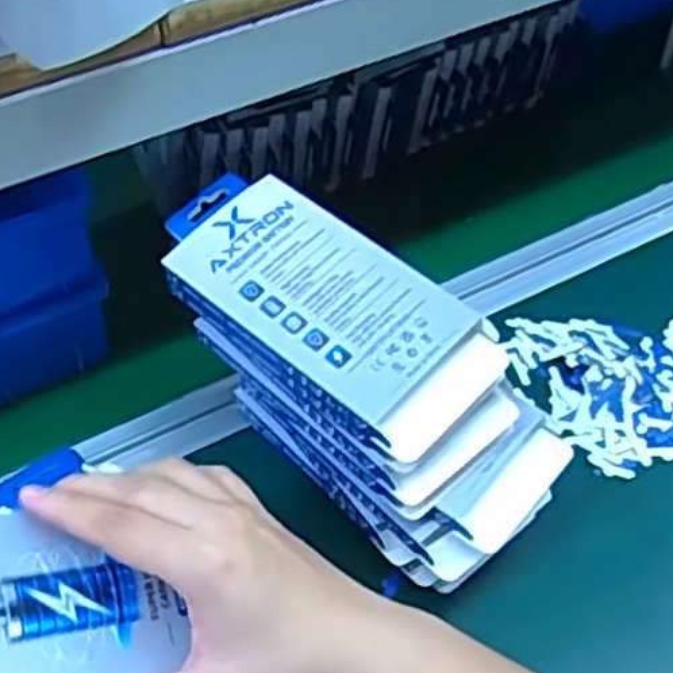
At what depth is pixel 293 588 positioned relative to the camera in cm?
34.9

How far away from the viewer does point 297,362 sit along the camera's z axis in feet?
1.392

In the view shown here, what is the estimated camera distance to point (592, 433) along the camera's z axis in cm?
54.8

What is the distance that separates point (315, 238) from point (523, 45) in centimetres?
35.5

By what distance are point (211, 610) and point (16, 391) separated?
0.255 meters

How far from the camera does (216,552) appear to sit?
1.145 ft

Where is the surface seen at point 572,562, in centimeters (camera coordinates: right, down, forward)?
(12.3, 12.1, 49.5)

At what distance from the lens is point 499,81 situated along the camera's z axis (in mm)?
748

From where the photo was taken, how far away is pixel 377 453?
0.419 metres

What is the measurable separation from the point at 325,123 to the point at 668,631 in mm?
389

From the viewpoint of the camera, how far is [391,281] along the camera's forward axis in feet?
1.467

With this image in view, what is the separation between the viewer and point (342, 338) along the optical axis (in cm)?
42.8

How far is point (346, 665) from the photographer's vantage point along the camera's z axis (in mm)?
342

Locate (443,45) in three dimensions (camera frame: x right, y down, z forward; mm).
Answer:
(71, -199, 684)

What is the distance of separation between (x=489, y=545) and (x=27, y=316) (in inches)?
11.20

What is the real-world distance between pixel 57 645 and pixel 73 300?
0.773 ft

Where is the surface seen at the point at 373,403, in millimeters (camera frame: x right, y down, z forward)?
(15, 30, 409)
